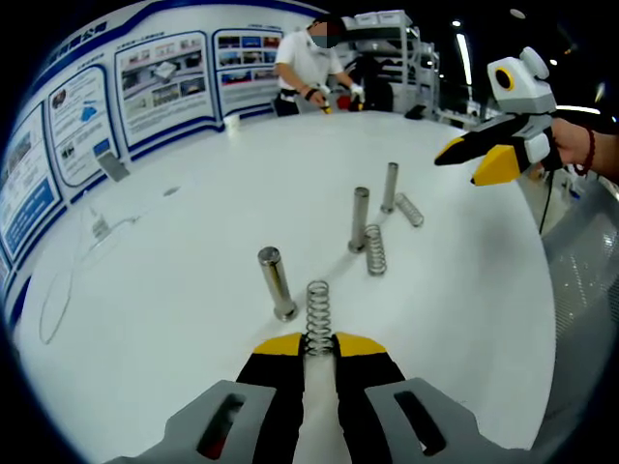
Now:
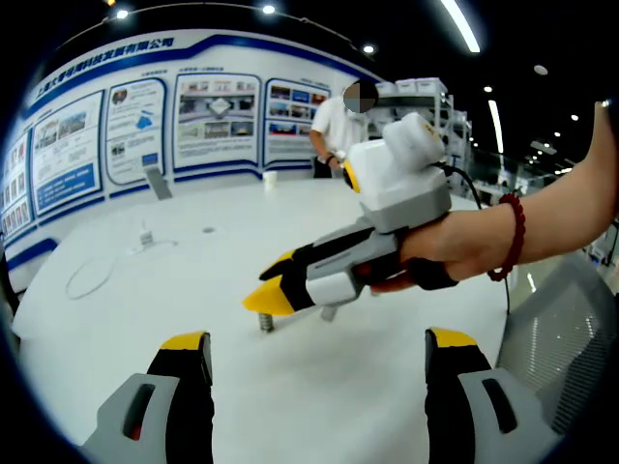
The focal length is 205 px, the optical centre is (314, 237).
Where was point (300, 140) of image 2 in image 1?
[256, 85]
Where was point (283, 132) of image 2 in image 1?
[237, 81]
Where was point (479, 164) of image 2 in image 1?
[446, 95]
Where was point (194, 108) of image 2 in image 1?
[138, 80]
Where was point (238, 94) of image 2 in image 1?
[183, 53]
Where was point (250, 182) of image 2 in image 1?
[211, 135]
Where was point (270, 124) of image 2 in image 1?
[222, 75]
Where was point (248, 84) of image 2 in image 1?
[192, 41]
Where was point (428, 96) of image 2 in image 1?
[393, 27]
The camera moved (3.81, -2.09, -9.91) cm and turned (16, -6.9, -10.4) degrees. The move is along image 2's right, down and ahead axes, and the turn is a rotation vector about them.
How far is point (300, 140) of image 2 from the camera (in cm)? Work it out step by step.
Same point in image 1: (256, 85)
Lens distortion: too large to triangulate
Estimated depth ≈ 242.0 cm
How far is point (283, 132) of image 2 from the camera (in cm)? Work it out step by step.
Same point in image 1: (237, 81)
Lens distortion: too large to triangulate
Estimated depth ≈ 224.0 cm
